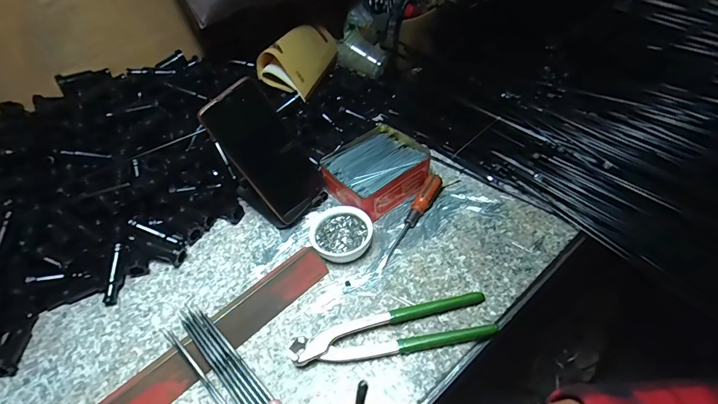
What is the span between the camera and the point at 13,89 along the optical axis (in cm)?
51.4

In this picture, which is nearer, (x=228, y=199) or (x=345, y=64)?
(x=228, y=199)

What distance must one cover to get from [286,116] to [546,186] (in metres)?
0.382

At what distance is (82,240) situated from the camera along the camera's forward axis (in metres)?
0.450

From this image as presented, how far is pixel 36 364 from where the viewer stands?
398 millimetres

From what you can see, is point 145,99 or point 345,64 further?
point 345,64

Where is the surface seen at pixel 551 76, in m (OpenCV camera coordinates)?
(0.271, -0.177, 0.539)

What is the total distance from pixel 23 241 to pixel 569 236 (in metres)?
0.623

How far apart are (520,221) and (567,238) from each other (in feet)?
0.179

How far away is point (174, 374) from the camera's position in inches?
14.26

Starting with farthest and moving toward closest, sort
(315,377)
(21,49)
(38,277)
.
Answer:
(21,49), (38,277), (315,377)

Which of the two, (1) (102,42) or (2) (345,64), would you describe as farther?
(2) (345,64)

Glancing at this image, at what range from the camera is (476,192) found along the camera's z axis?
0.509 metres

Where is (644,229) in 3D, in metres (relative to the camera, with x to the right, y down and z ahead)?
(0.318, 0.031, 0.426)

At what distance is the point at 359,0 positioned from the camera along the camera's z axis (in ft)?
2.330

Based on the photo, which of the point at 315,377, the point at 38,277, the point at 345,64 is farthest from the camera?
the point at 345,64

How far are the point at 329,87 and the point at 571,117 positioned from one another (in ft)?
1.276

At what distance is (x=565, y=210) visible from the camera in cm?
47.0

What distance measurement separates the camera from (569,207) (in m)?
0.469

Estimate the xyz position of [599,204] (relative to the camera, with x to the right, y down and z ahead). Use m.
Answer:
(0.285, 0.003, 0.452)

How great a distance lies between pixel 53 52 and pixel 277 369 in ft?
1.712

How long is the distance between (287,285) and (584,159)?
0.389 meters

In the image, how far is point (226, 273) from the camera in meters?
0.454
